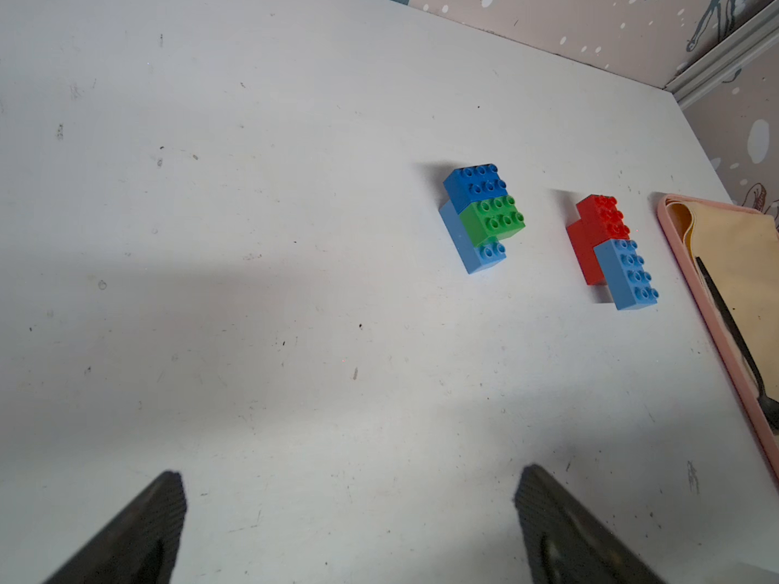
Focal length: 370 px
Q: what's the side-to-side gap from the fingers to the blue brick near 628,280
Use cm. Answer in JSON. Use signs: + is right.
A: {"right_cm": 26.5}
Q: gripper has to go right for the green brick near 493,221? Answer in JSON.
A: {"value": true}
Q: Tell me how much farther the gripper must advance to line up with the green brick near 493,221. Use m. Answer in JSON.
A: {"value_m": 0.233}
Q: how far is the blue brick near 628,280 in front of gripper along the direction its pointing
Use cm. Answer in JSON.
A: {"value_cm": 24.4}
